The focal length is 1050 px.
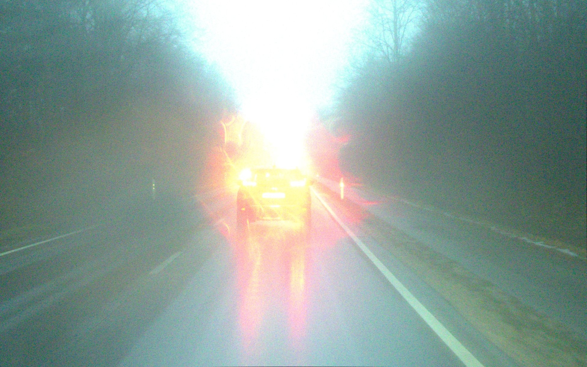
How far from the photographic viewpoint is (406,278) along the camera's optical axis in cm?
1372

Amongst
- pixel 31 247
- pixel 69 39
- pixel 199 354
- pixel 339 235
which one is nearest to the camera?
pixel 199 354

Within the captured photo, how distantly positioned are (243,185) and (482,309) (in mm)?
12407

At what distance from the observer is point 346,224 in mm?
23404

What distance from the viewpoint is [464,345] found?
9.01 metres

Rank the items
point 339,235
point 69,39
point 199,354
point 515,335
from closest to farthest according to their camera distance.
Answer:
point 199,354 < point 515,335 < point 339,235 < point 69,39

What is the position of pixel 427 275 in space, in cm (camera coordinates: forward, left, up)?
(1535, -199, -138)

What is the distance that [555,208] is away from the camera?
37.0 metres

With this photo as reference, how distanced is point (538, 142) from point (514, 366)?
36366 millimetres

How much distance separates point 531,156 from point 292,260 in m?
22.5

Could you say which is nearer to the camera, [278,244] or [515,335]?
[515,335]

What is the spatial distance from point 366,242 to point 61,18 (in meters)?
48.7

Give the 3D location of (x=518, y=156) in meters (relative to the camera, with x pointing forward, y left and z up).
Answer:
(43.46, -9.39, 0.97)

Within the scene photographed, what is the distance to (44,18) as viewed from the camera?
6586 centimetres

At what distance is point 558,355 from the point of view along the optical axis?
9095mm

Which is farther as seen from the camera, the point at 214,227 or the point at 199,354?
the point at 214,227

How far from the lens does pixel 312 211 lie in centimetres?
2347

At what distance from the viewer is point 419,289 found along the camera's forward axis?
41.4 feet

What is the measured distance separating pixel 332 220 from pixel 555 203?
15.8 m

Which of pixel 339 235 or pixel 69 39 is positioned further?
pixel 69 39

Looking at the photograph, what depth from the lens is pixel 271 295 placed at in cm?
2327

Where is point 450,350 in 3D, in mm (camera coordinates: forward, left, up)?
(9112, -1383, -1474)

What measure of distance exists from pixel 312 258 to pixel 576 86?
17.5 metres
